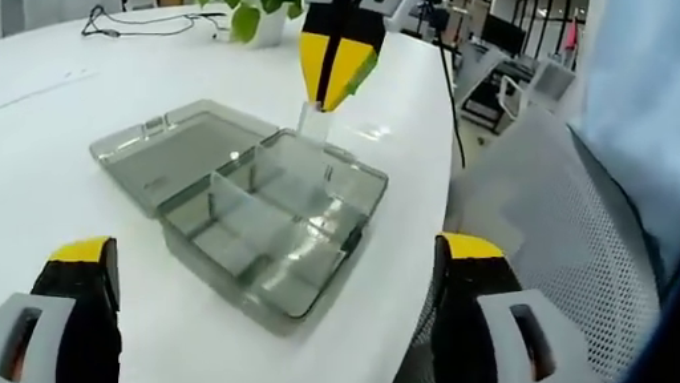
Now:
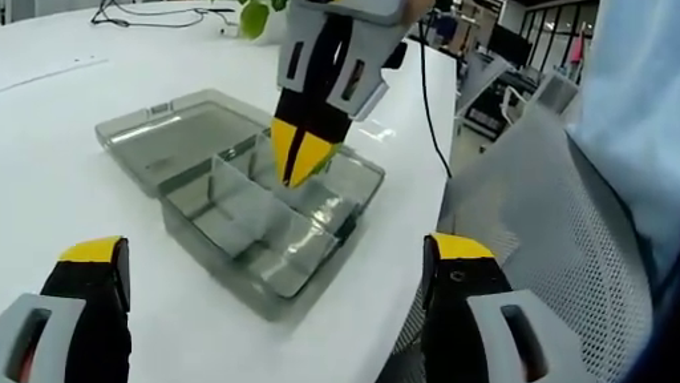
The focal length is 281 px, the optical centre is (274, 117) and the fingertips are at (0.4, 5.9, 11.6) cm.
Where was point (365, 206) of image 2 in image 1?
[370, 215]
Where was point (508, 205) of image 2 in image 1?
[513, 203]
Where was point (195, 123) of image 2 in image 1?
[192, 135]
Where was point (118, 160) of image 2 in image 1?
[115, 180]
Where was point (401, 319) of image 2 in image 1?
[412, 326]
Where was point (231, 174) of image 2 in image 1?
[230, 190]
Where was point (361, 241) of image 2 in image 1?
[367, 249]
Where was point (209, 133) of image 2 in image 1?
[206, 146]
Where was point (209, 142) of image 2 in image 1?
[206, 157]
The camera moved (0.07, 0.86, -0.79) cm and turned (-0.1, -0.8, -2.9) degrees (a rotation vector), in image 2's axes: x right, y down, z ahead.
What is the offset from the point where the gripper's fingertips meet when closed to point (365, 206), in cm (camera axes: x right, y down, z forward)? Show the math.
Match in image 1: (370, 215)
Lens distortion: too large to triangulate
Depth ≈ 19.8 cm
Right of the camera ≈ 7.0 cm
Down from the camera ≈ 6.8 cm
From the fingertips = (right, down, depth) − fingertips = (7.0, 6.8, 19.8) − (0.4, 5.9, 11.6) = (6.6, 0.9, 8.2) cm
Would closing now pinch that exact spot? no
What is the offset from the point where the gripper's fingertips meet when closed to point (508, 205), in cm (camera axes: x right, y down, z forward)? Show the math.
Match in image 1: (513, 203)
Lens distortion: too large to triangulate
Depth ≈ 20.9 cm
Right of the camera ≈ 24.8 cm
Down from the camera ≈ 9.4 cm
From the fingertips = (right, down, depth) − fingertips = (24.8, 9.4, 20.9) − (0.4, 5.9, 11.6) = (24.4, 3.5, 9.3) cm
Would closing now pinch that exact spot? no
